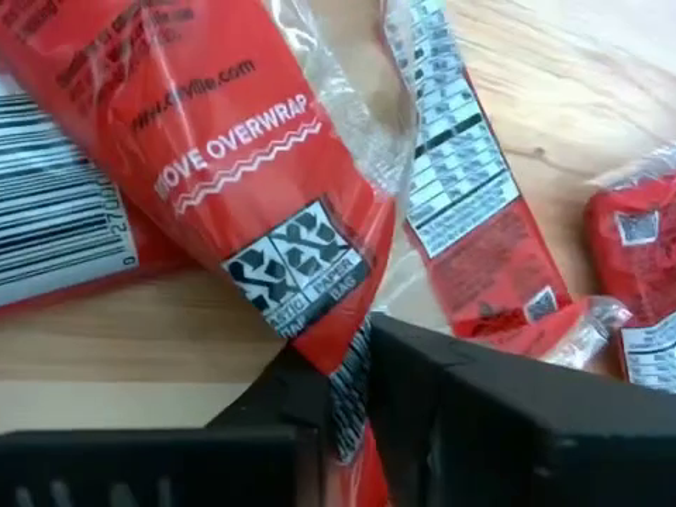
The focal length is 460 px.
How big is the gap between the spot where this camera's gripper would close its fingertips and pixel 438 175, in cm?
5.5

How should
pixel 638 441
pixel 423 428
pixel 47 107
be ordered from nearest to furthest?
1. pixel 638 441
2. pixel 423 428
3. pixel 47 107

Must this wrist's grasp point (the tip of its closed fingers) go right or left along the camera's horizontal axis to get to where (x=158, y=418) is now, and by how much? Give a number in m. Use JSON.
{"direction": "left", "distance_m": 0.043}

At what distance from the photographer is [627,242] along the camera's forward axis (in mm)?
164

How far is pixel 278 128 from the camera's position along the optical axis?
0.289ft

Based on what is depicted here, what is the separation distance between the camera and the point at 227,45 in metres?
0.087

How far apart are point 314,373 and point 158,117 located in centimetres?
5.3

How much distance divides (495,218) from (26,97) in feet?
0.405

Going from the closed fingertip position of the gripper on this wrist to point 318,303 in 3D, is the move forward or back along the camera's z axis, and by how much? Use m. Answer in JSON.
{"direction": "back", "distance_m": 0.025}

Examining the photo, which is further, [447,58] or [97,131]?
[447,58]

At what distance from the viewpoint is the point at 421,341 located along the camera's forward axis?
0.076m

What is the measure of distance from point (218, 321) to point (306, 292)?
0.115 ft

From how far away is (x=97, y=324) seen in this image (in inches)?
3.82

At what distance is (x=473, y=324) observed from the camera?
0.451ft

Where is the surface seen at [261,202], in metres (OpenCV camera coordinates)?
(-0.014, -0.009, 0.083)

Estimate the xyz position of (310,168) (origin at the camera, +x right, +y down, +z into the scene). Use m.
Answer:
(-0.006, -0.017, 0.089)

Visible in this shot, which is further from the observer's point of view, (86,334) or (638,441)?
(86,334)

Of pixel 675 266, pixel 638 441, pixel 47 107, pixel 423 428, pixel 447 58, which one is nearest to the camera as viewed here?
pixel 638 441

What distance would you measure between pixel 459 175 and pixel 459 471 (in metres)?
0.099

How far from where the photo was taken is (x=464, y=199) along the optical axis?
0.136 m

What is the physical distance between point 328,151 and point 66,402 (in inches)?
3.07

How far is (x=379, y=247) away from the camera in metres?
0.095

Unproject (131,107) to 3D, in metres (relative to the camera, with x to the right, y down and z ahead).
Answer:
(-0.037, -0.026, 0.080)

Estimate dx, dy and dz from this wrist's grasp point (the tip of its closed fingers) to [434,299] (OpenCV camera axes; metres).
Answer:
(0.026, -0.007, 0.023)

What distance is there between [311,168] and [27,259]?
59mm

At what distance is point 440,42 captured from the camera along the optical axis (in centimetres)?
13.3

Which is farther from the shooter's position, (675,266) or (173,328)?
(675,266)
